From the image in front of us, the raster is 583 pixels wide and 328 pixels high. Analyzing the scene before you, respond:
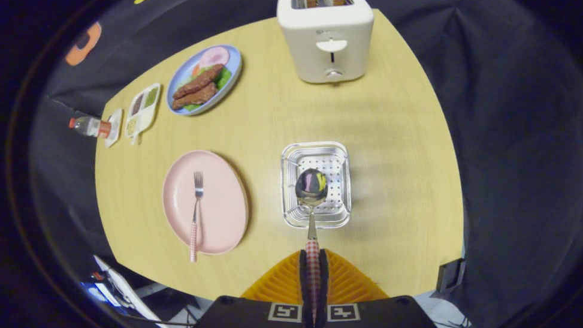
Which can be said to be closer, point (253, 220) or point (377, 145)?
point (377, 145)

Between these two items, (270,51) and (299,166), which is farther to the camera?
(270,51)

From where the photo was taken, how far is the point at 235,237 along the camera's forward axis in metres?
0.299

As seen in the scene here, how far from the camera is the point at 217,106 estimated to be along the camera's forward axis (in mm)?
362

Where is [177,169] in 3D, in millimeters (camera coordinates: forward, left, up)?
(338, 232, -12)

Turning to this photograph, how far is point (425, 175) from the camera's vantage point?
0.256m

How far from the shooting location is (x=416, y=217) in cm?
24.7

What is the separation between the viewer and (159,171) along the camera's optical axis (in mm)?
375

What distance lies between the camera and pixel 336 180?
27.9cm

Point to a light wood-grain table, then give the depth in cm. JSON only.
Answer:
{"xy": [399, 128], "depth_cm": 28.1}

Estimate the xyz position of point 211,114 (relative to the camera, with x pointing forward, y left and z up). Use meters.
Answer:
(0.362, 0.167, 0.115)

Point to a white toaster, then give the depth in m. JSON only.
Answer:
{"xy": [325, 32], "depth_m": 0.177}

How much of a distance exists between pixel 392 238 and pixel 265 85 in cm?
38.5

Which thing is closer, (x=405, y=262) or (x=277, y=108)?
(x=405, y=262)

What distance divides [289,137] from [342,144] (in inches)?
3.53

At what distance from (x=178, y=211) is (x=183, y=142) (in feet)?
0.540

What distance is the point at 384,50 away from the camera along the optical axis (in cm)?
30.5

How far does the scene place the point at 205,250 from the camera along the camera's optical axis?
0.294 meters

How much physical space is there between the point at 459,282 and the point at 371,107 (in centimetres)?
42.3
